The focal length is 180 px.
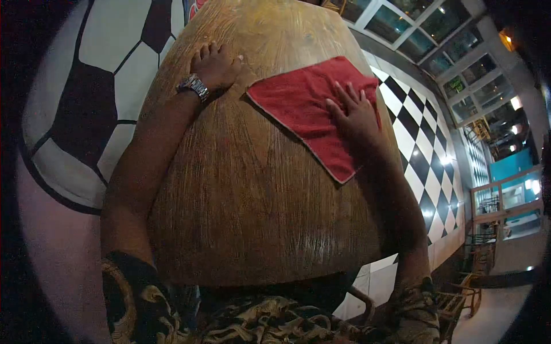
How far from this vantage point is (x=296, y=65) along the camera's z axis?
383 millimetres

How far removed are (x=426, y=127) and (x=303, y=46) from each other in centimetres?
232.1

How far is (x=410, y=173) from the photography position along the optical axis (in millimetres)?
1443

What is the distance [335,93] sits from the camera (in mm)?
377

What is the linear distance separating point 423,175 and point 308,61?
6.219ft

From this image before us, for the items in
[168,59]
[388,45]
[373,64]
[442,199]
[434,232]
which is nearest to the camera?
[168,59]

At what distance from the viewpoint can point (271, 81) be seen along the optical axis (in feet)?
1.144

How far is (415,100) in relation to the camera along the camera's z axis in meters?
1.901

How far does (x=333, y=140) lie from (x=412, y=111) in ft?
7.259

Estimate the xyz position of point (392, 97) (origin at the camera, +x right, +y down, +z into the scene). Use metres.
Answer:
(1.253, -0.921, 1.657)

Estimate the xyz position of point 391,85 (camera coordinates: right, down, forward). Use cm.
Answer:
(137.1, -117.1, 178.4)

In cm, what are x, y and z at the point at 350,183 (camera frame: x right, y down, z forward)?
(13.1, 1.8, 34.1)

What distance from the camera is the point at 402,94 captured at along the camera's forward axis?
1820mm

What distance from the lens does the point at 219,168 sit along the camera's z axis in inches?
11.21

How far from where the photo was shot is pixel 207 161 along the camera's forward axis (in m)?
0.280

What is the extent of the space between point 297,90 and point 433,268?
208.9 cm

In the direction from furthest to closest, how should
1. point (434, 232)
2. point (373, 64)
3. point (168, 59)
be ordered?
point (373, 64) > point (434, 232) > point (168, 59)

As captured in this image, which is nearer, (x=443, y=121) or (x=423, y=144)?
(x=423, y=144)

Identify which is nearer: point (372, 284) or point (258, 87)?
point (258, 87)

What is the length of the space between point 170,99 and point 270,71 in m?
0.229

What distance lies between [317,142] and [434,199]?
6.617 ft

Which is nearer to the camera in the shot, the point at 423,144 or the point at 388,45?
the point at 423,144

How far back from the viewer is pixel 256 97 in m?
0.330
